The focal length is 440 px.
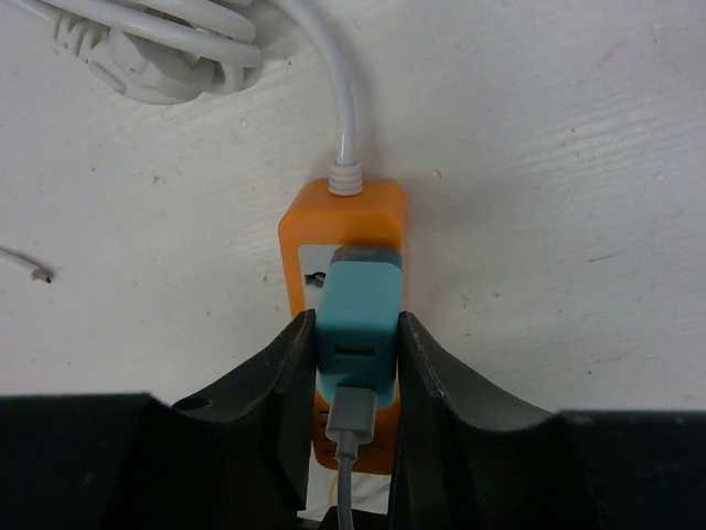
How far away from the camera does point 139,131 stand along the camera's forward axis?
19.4 cm

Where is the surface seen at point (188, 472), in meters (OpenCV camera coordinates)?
(-0.017, 0.019, 0.042)

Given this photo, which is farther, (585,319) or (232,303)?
(232,303)

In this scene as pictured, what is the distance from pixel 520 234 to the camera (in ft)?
0.63

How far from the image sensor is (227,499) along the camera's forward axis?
0.05 m

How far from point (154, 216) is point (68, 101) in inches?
2.41

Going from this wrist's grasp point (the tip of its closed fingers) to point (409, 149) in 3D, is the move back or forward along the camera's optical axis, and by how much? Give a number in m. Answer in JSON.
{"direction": "forward", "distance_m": 0.031}

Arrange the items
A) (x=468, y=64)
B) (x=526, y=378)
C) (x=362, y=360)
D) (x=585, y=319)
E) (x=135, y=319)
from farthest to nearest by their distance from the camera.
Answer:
(x=135, y=319)
(x=526, y=378)
(x=585, y=319)
(x=468, y=64)
(x=362, y=360)

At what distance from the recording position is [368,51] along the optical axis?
165 millimetres

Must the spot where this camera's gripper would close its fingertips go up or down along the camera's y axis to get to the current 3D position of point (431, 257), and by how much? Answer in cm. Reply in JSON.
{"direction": "up", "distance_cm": 2.4}

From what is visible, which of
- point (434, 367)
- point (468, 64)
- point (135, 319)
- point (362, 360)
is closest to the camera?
point (434, 367)

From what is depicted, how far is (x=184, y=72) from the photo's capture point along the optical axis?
0.533 ft

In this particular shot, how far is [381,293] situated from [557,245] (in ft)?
0.31

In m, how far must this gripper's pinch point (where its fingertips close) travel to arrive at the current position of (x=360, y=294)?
0.01

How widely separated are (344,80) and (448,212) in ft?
0.23

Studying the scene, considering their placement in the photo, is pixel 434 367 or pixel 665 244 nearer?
pixel 434 367

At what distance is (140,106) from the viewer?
18.8cm

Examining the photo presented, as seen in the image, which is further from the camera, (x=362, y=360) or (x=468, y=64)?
(x=468, y=64)

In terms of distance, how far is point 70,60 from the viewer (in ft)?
0.60

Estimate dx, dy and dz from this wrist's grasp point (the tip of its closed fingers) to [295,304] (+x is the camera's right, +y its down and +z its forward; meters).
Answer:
(-0.026, -0.005, 0.032)

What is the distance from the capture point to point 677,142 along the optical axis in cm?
16.4

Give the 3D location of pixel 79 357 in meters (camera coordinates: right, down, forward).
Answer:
(-0.181, 0.055, 0.275)

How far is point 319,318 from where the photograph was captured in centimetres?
13.5

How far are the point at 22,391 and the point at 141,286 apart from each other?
0.503 feet

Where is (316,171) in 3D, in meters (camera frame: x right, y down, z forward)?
(-0.020, -0.044, 0.191)

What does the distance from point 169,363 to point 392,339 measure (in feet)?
0.61

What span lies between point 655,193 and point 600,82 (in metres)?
0.05
